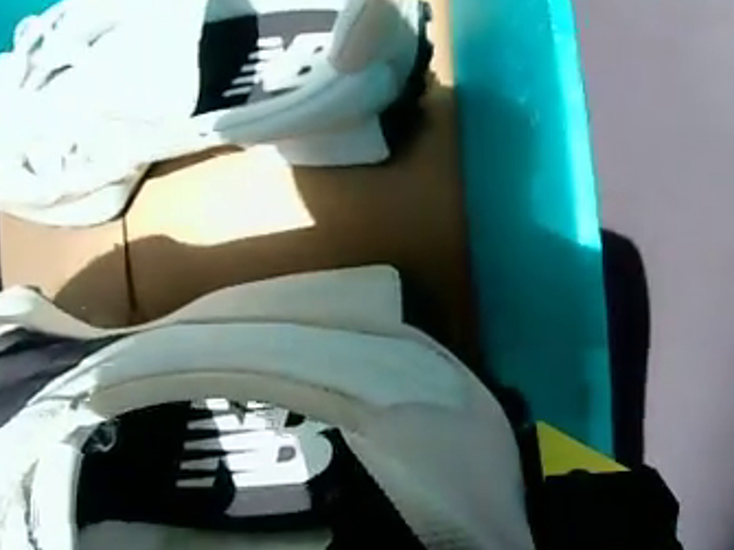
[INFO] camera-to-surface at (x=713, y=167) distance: 0.261 m
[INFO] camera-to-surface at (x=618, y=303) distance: 0.268 m
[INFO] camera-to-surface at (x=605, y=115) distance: 0.260 m
